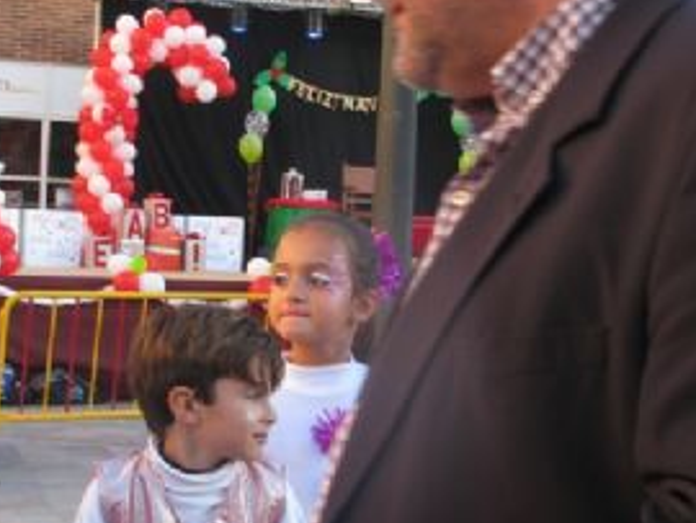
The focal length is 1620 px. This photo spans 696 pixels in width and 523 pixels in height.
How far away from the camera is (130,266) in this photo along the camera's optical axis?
1600cm

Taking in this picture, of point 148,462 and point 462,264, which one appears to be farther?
point 148,462

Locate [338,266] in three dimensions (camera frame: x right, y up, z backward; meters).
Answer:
(-0.03, -0.02, -4.74)

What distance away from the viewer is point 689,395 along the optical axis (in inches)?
58.4

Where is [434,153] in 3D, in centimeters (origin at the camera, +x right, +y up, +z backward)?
(129, 163, -2466)

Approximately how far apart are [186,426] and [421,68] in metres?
1.72

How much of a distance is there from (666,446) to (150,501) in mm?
2074

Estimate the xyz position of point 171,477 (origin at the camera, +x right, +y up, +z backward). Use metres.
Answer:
(-0.38, -0.47, -3.45)

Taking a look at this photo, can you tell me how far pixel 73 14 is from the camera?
22.6 meters

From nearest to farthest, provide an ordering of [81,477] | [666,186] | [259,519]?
[666,186] → [259,519] → [81,477]

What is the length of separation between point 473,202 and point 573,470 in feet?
1.10

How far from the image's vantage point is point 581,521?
1.61 metres

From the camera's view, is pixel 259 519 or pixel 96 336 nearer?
pixel 259 519

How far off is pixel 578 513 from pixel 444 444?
0.51ft

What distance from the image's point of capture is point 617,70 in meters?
1.68

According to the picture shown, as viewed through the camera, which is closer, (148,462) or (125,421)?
(148,462)

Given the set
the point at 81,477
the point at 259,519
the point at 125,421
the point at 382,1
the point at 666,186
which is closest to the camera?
the point at 666,186

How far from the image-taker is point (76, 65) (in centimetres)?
2259

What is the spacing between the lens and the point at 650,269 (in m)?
1.56

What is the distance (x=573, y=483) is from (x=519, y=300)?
0.19 m

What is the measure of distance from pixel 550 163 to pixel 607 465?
0.31 meters

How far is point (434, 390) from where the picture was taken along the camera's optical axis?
5.57ft

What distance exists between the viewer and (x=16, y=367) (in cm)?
1372
